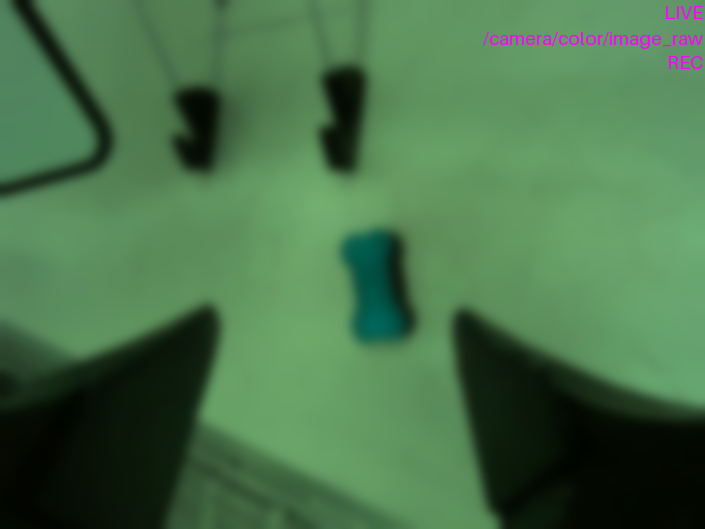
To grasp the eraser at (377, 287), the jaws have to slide right.
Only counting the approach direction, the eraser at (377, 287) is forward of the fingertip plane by 85mm.
